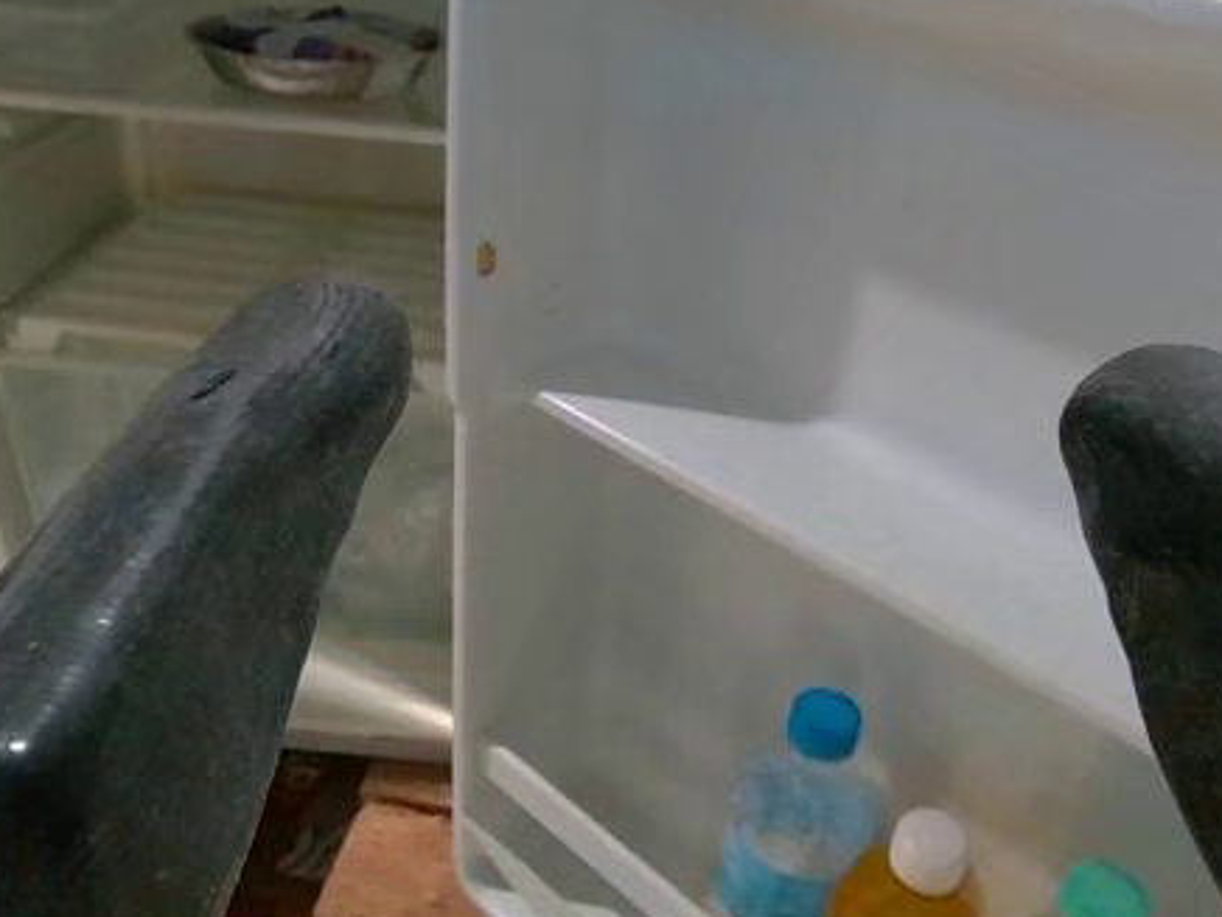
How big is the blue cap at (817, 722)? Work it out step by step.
Real size ≈ 2.8 cm
Edge pixels: (791, 714), (858, 736)
Size in the image = √((858 − 791)² + (736 − 714)²) = 71 px
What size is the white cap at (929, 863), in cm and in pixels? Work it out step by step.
Real size ≈ 3.2 cm
Edge pixels: (929, 809), (929, 895)
Size in the image = 895 − 809 = 86 px
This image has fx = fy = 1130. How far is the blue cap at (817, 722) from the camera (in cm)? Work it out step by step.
Depth = focal length × real size / size in the image = 1130 × 2.8 / 71 = 44.6 cm
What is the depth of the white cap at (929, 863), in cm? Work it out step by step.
Depth = focal length × real size / size in the image = 1130 × 3.2 / 86 = 42.0 cm
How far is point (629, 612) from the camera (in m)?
0.55
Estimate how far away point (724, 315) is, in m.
0.46
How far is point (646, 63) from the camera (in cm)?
43.8
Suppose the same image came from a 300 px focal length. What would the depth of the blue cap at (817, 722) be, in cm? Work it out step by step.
Depth = focal length × real size / size in the image = 300 × 2.8 / 71 = 11.8 cm
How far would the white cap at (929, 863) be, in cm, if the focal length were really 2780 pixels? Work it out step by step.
Depth = focal length × real size / size in the image = 2780 × 3.2 / 86 = 103.4 cm
